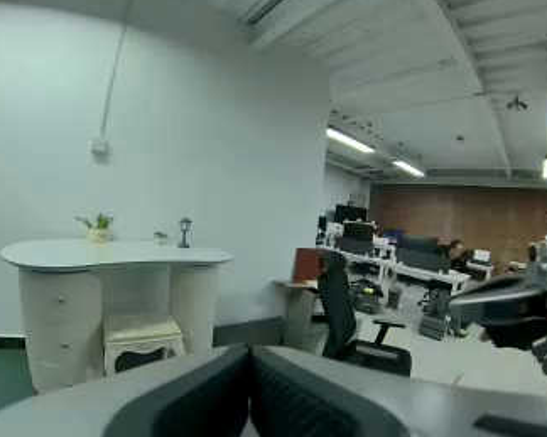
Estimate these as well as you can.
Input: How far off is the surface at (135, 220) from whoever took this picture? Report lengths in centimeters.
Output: 160
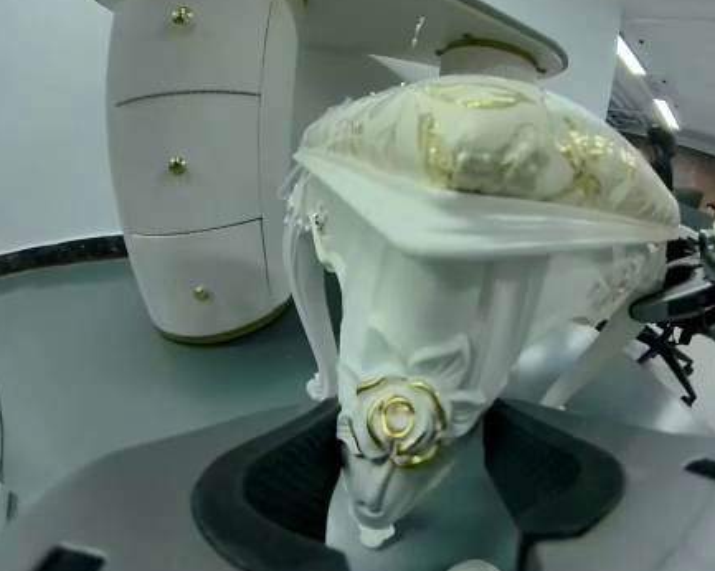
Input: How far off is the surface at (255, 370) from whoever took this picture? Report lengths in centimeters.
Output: 42
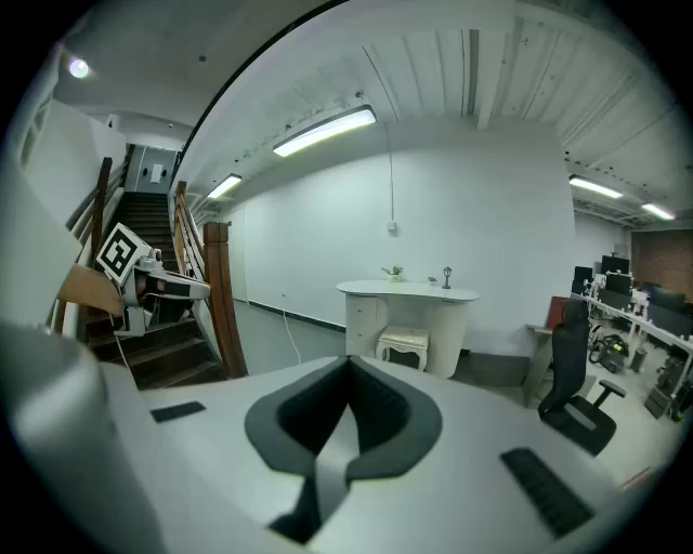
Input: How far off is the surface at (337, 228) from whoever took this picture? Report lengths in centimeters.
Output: 210
